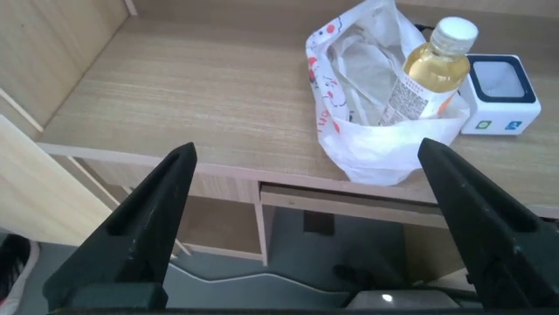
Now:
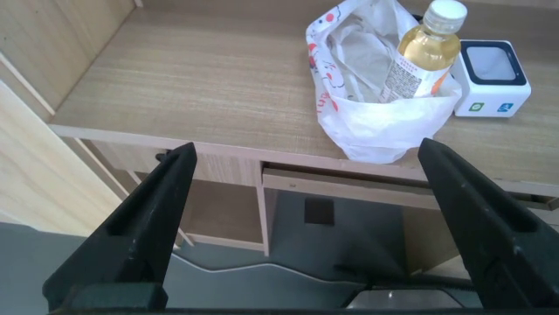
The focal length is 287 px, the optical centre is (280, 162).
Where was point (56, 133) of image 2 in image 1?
[45, 150]
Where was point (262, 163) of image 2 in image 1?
[260, 183]
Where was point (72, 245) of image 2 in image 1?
[65, 253]
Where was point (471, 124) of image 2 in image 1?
[477, 143]
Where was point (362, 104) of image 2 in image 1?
[365, 127]
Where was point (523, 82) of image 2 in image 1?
[532, 100]
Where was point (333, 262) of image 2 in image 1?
[332, 272]
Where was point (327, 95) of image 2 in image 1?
[327, 114]
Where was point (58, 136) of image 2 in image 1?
[47, 153]
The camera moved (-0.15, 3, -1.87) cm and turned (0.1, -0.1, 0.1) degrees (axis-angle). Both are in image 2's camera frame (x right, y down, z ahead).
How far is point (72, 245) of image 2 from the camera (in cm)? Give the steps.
Same point in image 1: (65, 253)
Lens distortion: small
Without the rotation = (65, 253) rotated by (-0.1, 0.1, -0.1) degrees = (66, 254)
Disparity in y = 254 - 245 = 9 px, too small to triangulate
Estimated depth: about 104.9 cm
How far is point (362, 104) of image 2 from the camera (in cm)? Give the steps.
Same point in image 1: (365, 127)
Lens distortion: small
Without the rotation = (365, 127) rotated by (-0.1, 0.1, -0.1) degrees = (365, 127)
Disparity in y = 127 - 104 = 23 px
Pixels from centre = 127 - 162 = -35 px
Depth = (focal length * move down - pixels from centre * move ahead) / disparity = (287 * 3 - (-35) * (-1.87)) / 23 = (861 - 65.45) / 23 = 795.55 / 23 = 34.6 cm
